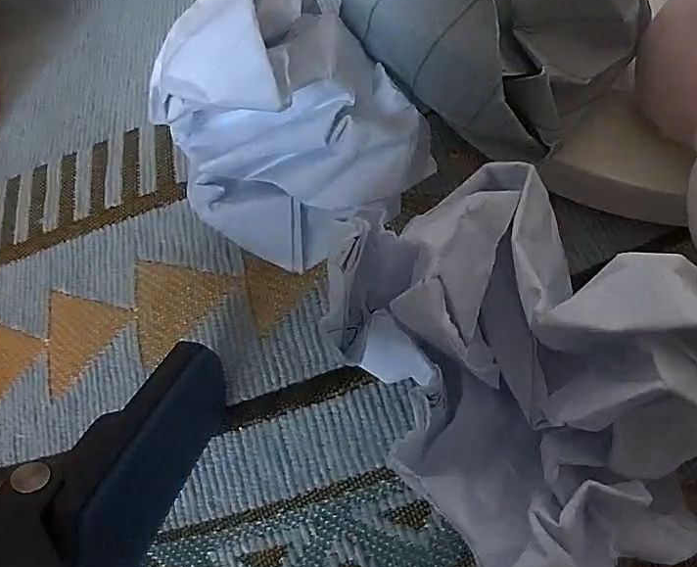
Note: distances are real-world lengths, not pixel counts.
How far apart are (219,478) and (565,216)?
0.303 ft

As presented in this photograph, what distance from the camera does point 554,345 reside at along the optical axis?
7.6 cm

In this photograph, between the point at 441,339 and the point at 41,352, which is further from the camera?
the point at 41,352

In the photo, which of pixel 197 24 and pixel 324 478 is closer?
pixel 197 24

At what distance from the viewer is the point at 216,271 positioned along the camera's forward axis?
13.6cm

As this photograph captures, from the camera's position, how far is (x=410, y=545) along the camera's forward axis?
0.340ft

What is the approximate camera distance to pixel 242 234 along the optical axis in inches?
4.54

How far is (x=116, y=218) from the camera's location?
0.147 meters

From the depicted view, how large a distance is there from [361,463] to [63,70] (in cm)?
15.8

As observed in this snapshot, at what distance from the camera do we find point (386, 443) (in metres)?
0.113

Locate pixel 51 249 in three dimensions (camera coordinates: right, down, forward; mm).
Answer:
(-80, -6, 147)

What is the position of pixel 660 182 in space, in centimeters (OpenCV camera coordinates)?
(6.3, -1.9, 10.8)

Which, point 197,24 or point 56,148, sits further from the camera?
point 56,148

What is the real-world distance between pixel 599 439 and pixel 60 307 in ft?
0.406

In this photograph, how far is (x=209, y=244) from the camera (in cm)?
13.9

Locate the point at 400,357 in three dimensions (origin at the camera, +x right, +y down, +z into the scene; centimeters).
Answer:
(0.7, 1.0, 8.4)

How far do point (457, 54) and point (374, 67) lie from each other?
0.018m

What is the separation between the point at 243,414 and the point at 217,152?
52 mm

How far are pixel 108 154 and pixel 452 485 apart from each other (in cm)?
13.0

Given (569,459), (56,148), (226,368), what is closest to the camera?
(569,459)

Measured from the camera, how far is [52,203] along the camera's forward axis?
0.154 metres

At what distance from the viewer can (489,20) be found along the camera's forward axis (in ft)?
0.295

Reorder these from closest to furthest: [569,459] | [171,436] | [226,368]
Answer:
[569,459] → [171,436] → [226,368]
